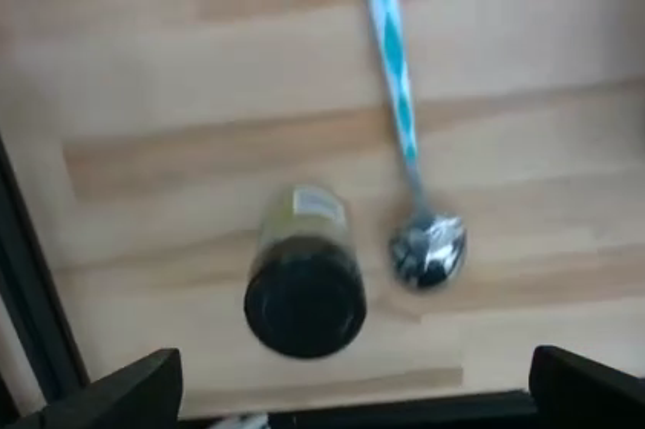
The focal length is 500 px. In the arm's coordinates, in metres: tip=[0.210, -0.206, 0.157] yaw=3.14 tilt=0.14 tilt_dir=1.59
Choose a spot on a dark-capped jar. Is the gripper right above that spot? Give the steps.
Dark-capped jar: pixel (307, 288)
Where the gripper would land: (331, 163)
Gap right in the image ≈ -0.012 m
Gap up in the image ≈ -0.017 m
Image right, in the arm's axes = (cos(yaw), sin(yaw)) = (cos(3.14), sin(3.14)) = (-1.000, 0.002)
Image up, in the arm's axes = (-sin(yaw), cos(yaw)) = (-0.002, -1.000)
Move = gap right × image right + gap up × image up = -0.012 × (-1.000, 0.002) + (-0.017) × (-0.002, -1.000) = (0.012, 0.017) m
New position = tip + move = (0.210, -0.206) + (0.012, 0.017) = (0.222, -0.189) m
Distance to move = √(0.012² + 0.017²) = 0.021 m
Lined up (within 0.02 m)? 0.021 ≥ 0.02, so no
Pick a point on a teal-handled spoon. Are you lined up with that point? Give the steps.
Teal-handled spoon: pixel (426, 250)
Where the gripper would land: (331, 163)
Gap right in the image ≈ 0.054 m
Gap up in the image ≈ -0.047 m
Image right, in the arm's axes = (cos(yaw), sin(yaw)) = (cos(3.14), sin(3.14)) = (-1.000, 0.002)
Image up, in the arm's axes = (-sin(yaw), cos(yaw)) = (-0.002, -1.000)
Move = gap right × image right + gap up × image up = 0.054 × (-1.000, 0.002) + (-0.047) × (-0.002, -1.000) = (-0.054, 0.047) m
New position = tip + move = (0.210, -0.206) + (-0.054, 0.047) = (0.156, -0.159) m
Distance to move = √((-0.054)² + 0.047²) = 0.072 m
Lined up (within 0.02 m)? 0.072 ≥ 0.02, so no
